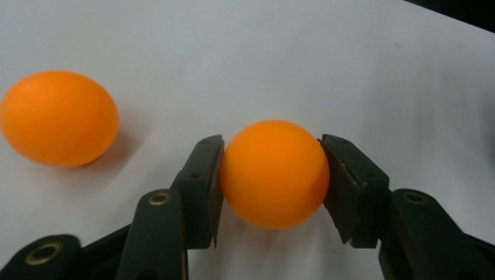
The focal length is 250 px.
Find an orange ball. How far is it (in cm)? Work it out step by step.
Pixel: (58, 113)
Opposite edges: (59, 71), (59, 166)
Apparent span = 166 - 71 = 95 px
True span: about 3.7 cm
Depth = focal length * true span / apparent span = 250 * 3.7 / 95 = 9.7 cm
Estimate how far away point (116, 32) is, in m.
0.171
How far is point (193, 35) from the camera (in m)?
0.181
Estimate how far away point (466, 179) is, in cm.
14.8
